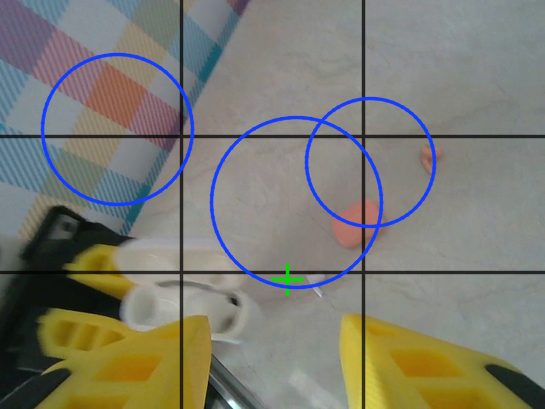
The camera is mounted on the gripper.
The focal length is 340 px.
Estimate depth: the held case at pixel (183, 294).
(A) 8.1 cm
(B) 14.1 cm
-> (B) 14.1 cm
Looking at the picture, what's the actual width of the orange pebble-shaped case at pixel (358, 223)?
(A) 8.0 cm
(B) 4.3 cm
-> (B) 4.3 cm
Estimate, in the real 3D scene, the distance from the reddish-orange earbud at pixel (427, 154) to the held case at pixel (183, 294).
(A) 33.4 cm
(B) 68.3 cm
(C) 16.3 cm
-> (A) 33.4 cm
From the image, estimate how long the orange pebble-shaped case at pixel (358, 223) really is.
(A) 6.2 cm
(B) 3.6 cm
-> (A) 6.2 cm
